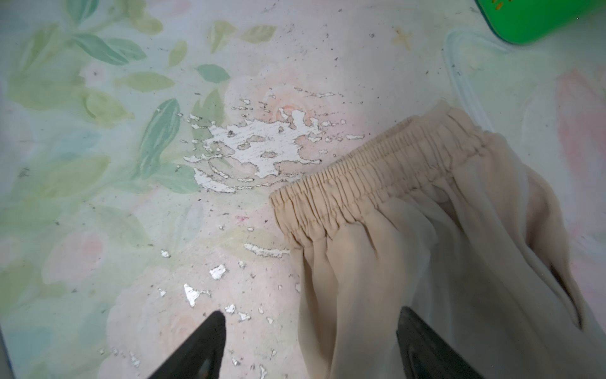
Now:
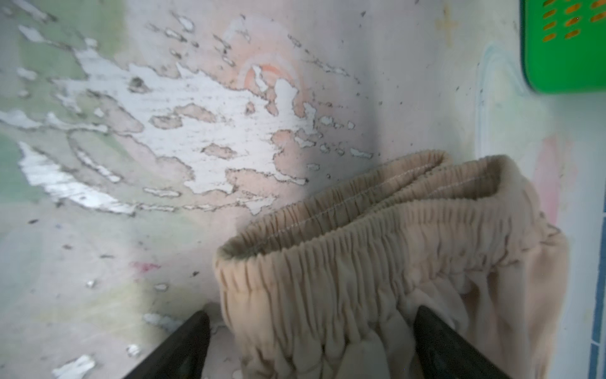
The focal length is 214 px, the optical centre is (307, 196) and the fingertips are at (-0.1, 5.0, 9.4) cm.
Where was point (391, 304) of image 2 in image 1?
[368, 206]
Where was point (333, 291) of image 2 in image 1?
[325, 199]
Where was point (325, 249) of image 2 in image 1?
[317, 177]
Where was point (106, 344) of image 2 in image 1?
[229, 259]
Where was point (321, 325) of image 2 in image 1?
[321, 217]
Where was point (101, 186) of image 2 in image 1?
[221, 180]
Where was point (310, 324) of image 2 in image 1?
[315, 217]
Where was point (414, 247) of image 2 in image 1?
[383, 172]
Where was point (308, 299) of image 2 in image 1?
[311, 203]
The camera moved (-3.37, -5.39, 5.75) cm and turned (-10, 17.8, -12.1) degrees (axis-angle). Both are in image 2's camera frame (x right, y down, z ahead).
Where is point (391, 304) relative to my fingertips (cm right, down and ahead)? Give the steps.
Same point in image 1: (368, 206)
Lens distortion: small
Without the rotation = (368, 206) rotated by (10, -17.8, 12.1) degrees = (301, 174)
Parallax in y = 174 − 304 = -130 px
Pixels from centre = 174 − 196 = -22 px
Depth = (focal length × move down − pixels from centre × move ahead) / parallax = (214 × (-5.39) − (-22) × 5.75) / (-130) = (-1153.46 − (-126.5)) / (-130) = -1026.96 / (-130) = 7.9 cm
Right of the camera ≈ 3.1 cm
Down from the camera ≈ 3.7 cm
Offset = (right, down, depth) − fingertips = (3.1, 3.7, 7.9) − (-0.1, 5.0, 9.4) = (3.2, -1.3, -1.5) cm
Would closing now pinch that exact spot? no
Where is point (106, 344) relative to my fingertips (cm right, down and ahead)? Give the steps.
Same point in image 1: (229, 259)
Lens distortion: small
Without the rotation = (229, 259) rotated by (10, -17.8, 12.1) degrees = (135, 200)
Parallax in y = 200 − 344 = -144 px
Pixels from centre = 200 − 196 = 4 px
Depth = (focal length × move down − pixels from centre × move ahead) / parallax = (214 × (-5.39) − 4 × 5.75) / (-144) = (-1153.46 − 23) / (-144) = -1176.46 / (-144) = 8.2 cm
Right of the camera ≈ -7.8 cm
Down from the camera ≈ 5.3 cm
Offset = (right, down, depth) − fingertips = (-7.8, 5.3, 8.2) − (-0.1, 5.0, 9.4) = (-7.7, 0.3, -1.2) cm
Would closing now pinch that exact spot? no
